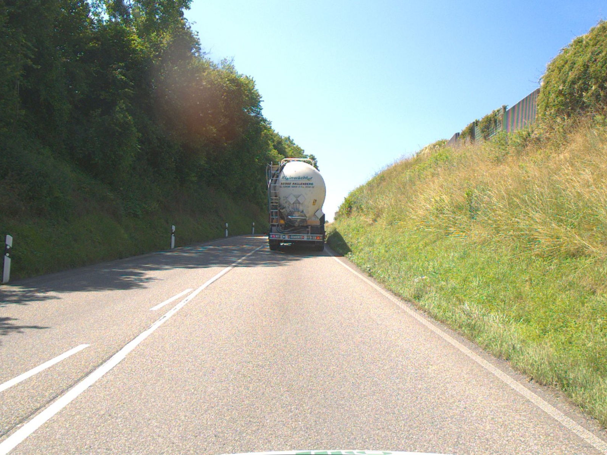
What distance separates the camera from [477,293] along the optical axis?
11464mm

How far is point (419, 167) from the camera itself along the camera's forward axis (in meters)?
30.7

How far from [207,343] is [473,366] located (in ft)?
10.8

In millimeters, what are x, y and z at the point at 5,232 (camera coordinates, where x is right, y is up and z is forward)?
(-7919, -140, 16407)

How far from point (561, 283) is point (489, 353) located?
3237 millimetres

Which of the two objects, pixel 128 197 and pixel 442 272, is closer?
pixel 442 272

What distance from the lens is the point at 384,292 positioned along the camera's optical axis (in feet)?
45.4

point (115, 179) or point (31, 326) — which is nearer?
point (31, 326)

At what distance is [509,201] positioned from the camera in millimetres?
14968

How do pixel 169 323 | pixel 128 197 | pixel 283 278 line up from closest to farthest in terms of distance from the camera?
pixel 169 323 < pixel 283 278 < pixel 128 197

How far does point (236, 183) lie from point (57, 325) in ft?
182

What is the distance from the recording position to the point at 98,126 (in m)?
27.8

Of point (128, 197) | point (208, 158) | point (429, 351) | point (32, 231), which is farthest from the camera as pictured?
point (208, 158)

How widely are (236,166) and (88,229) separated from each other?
39.1 metres

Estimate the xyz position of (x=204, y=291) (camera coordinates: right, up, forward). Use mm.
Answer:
(-2138, -1324, 13250)

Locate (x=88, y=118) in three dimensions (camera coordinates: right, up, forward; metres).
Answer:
(-11.33, 5.46, 32.41)

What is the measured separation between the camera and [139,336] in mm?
8163

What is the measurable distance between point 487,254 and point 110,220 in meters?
16.0

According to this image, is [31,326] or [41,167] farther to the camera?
[41,167]

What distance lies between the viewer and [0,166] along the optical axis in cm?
1893

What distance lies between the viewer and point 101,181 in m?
27.5

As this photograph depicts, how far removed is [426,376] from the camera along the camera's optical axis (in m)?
6.32

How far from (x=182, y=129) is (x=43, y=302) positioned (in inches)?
1013
